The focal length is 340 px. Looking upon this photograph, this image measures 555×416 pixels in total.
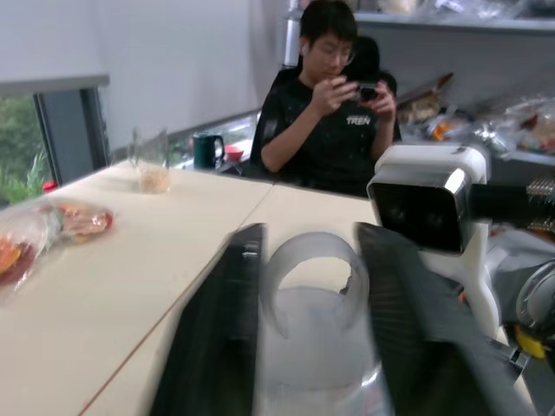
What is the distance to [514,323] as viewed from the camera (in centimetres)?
24.0

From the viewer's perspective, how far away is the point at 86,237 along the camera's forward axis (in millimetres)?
487

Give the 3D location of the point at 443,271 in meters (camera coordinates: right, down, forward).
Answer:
(0.083, 0.031, 0.172)

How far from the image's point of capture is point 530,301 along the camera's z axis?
226mm

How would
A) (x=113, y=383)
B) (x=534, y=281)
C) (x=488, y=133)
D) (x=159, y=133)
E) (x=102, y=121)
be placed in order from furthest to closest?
(x=488, y=133) → (x=102, y=121) → (x=159, y=133) → (x=113, y=383) → (x=534, y=281)

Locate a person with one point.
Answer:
(334, 113)

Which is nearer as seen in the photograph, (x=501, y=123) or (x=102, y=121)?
(x=102, y=121)

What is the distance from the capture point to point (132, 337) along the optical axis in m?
0.343

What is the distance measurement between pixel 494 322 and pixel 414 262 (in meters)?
0.124

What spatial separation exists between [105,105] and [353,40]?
72.2 cm

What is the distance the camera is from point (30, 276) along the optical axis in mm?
409

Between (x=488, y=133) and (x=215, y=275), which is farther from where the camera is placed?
(x=488, y=133)

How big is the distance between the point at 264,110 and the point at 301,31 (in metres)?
0.248

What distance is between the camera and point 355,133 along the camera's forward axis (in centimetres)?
104.1

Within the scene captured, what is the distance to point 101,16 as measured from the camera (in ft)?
2.899

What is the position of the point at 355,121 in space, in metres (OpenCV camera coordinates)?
(0.234, -0.269, 1.030)

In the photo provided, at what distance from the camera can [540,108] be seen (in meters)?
1.266

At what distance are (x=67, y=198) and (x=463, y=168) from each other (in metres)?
0.538
